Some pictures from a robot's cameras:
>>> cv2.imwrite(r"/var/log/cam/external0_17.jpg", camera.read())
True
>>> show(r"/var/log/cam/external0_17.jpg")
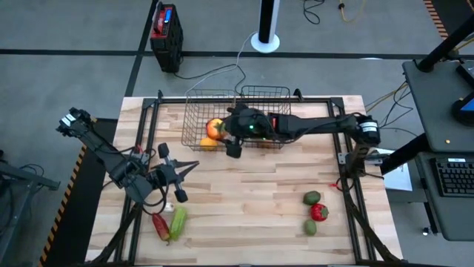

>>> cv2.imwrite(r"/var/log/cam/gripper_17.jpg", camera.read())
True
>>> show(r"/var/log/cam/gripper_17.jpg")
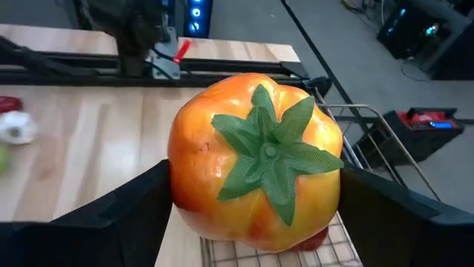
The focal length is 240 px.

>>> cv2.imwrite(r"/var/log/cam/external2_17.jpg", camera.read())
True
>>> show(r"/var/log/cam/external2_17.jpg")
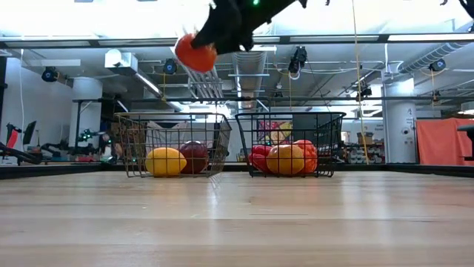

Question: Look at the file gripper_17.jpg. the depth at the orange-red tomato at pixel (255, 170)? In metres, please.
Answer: That's 0.083 m.

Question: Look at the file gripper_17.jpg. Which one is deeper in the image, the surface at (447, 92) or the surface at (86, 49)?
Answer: It would be the surface at (447, 92).

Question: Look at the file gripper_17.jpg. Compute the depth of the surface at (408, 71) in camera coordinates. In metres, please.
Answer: 2.552 m.

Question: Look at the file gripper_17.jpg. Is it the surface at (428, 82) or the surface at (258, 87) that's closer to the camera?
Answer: That's the surface at (258, 87).

